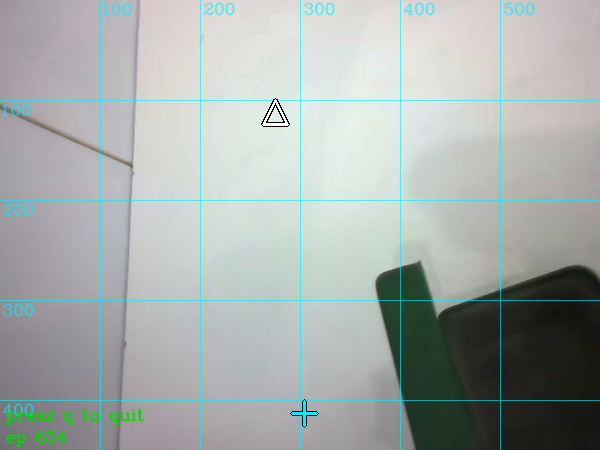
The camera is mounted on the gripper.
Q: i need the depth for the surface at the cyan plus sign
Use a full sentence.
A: The camera sees the surface at the cyan plus sign at a depth of 29.3 centimetres.
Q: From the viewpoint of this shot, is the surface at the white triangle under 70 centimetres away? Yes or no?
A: Yes.
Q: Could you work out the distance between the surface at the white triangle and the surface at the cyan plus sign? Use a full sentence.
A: The distance separating the surface at the white triangle and the surface at the cyan plus sign is roughly 18.3 centimetres.
